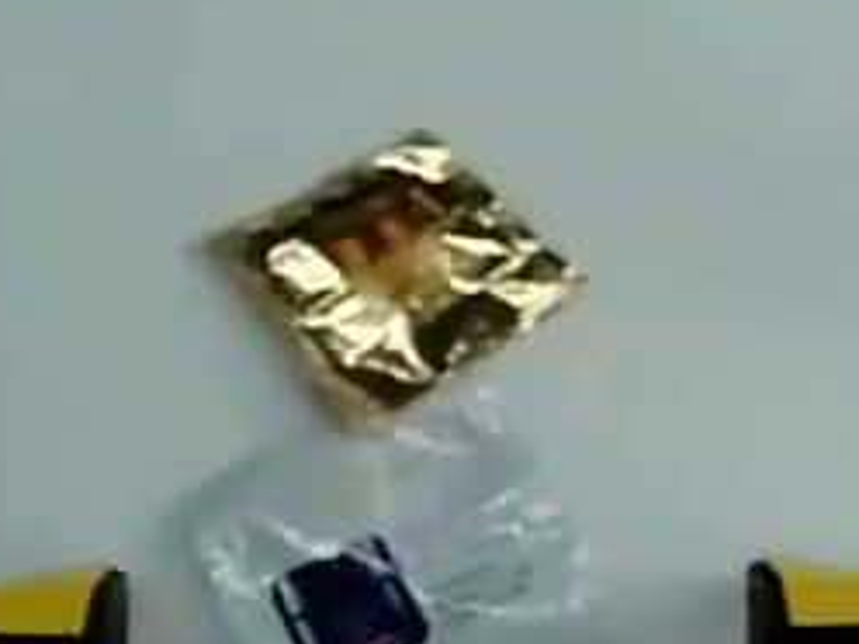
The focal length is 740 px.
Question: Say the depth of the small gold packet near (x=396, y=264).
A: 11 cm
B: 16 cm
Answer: B

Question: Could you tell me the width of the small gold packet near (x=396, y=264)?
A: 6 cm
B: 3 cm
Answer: A

